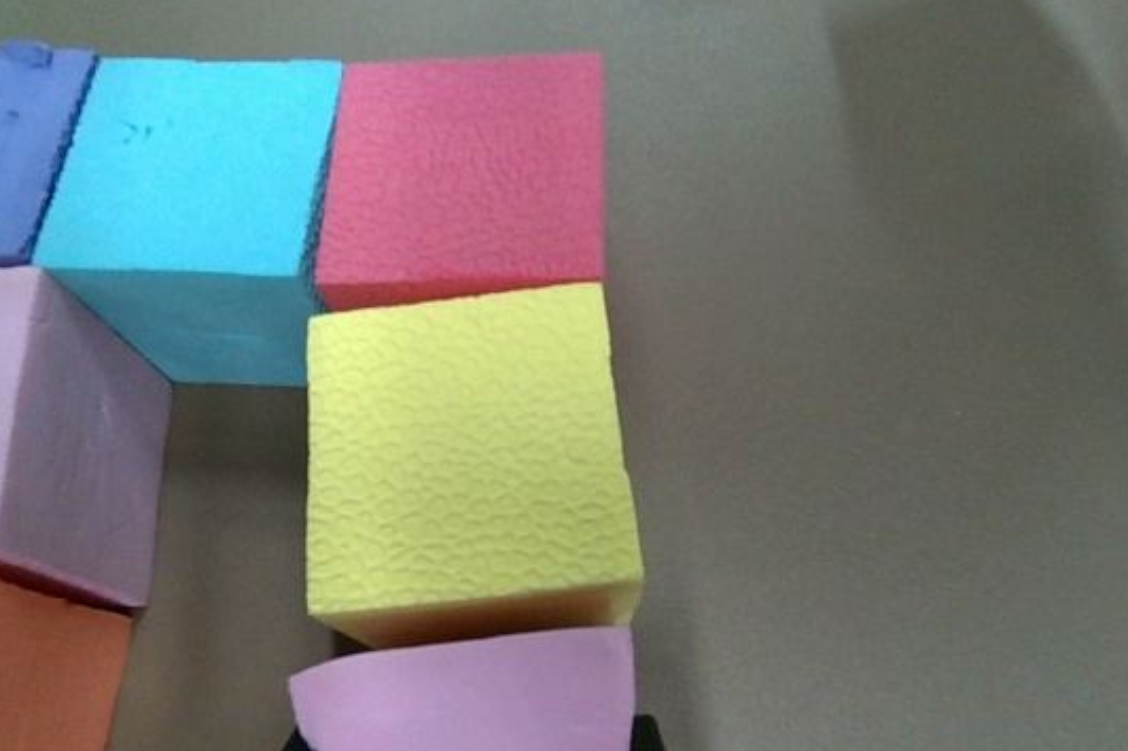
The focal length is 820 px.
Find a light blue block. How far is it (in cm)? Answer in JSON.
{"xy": [181, 228], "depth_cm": 17.7}
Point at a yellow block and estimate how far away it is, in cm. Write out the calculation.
Location: (469, 505)
Opposite edges: (310, 480), (622, 452)
Size in pixels = √((622 - 310)² + (480 - 452)²) = 313 px
Actual size ≈ 5.7 cm
Distance = focal length × actual size / size in pixels = 820 × 5.7 / 313 = 14.9 cm
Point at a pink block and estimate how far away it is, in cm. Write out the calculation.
Location: (465, 191)
Opposite edges: (329, 187), (603, 174)
Size in pixels = √((603 - 329)² + (187 - 174)²) = 274 px
Actual size ≈ 5.9 cm
Distance = focal length × actual size / size in pixels = 820 × 5.9 / 274 = 17.7 cm
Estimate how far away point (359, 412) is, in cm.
15.4
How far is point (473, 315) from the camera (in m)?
0.16
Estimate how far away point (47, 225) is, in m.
0.18
